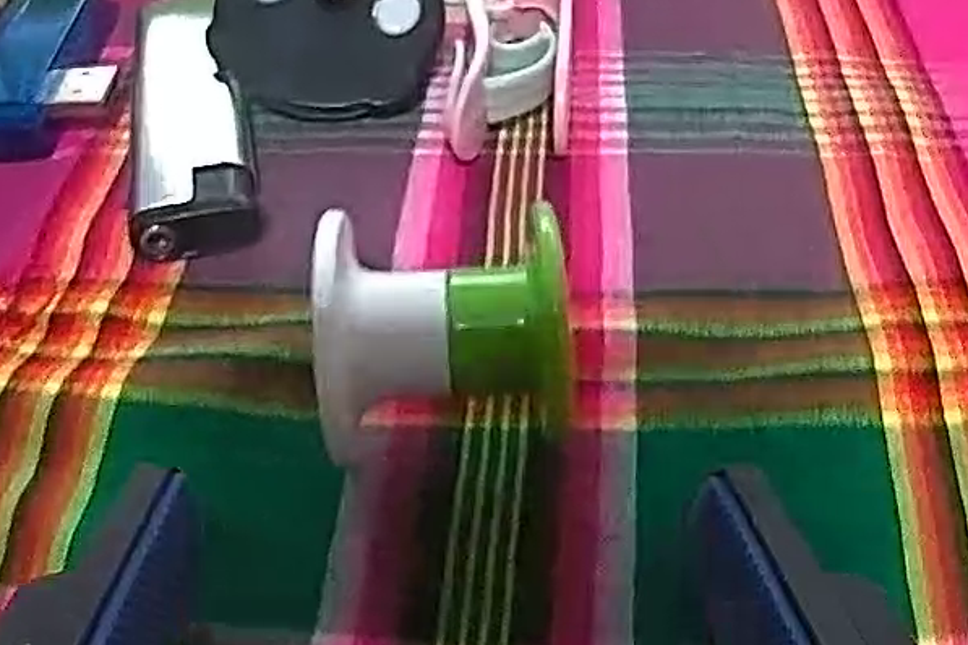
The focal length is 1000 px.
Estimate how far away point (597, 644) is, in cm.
11.3
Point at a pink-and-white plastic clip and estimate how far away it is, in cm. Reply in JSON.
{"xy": [511, 47], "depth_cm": 18.5}
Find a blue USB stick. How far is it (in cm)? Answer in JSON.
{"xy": [33, 62], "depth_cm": 19.1}
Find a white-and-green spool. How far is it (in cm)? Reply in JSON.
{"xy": [440, 326], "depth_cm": 12.1}
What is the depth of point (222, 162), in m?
0.170
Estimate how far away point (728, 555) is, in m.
0.102
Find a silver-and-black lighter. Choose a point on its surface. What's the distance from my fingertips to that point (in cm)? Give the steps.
Where the fingertips would meet: at (447, 507), depth ~ 12.9 cm
Silver-and-black lighter: at (185, 148), depth ~ 17.3 cm
Ahead = object depth - fingertip depth = 17.3 - 12.9 = 4.4 cm
Right of the fingertips ~ -4.6 cm
Down from the fingertips ~ -5.1 cm
Straight-line distance = sqrt(ahead**2 + right**2 + down**2) = sqrt(4.4**2 + (-4.6)**2 + (-5.1)**2) = 8.2 cm
